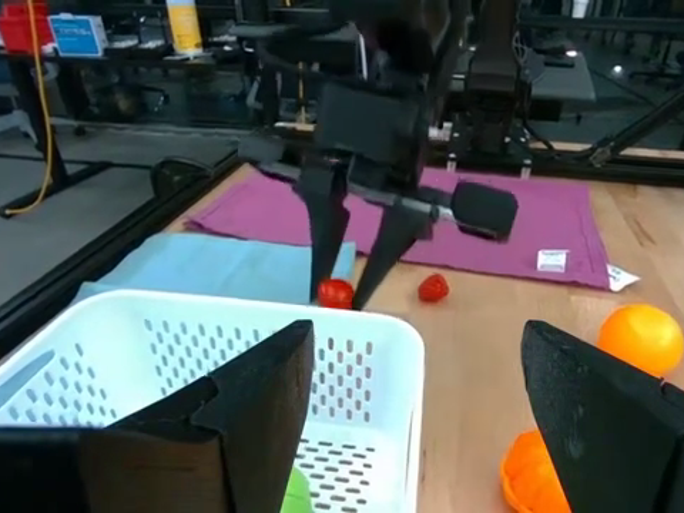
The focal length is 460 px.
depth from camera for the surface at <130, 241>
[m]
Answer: Approx. 0.482 m.
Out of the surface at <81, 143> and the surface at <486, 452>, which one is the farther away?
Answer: The surface at <81, 143>.
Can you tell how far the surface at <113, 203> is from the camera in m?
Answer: Approx. 2.612 m.
